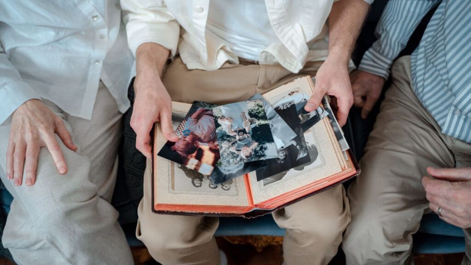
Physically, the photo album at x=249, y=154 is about 40.0 cm in length.
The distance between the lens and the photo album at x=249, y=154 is 96.4 cm.
